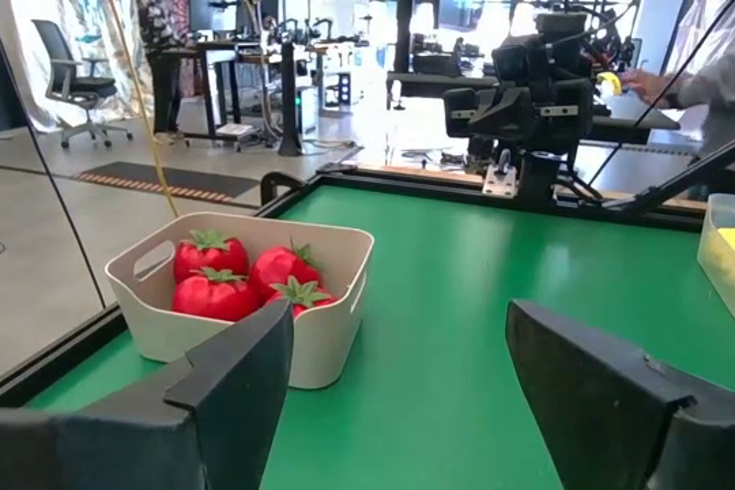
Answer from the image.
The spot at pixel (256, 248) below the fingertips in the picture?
No.

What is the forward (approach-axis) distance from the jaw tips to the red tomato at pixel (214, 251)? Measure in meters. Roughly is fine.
About 0.28 metres along the axis.

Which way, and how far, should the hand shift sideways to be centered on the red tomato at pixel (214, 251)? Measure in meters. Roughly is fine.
It comes to 0.15 metres left.

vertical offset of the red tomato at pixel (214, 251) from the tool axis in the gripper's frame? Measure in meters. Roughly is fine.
It's 0.08 metres down in the gripper's frame.

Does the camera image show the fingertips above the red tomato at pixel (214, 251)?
No.

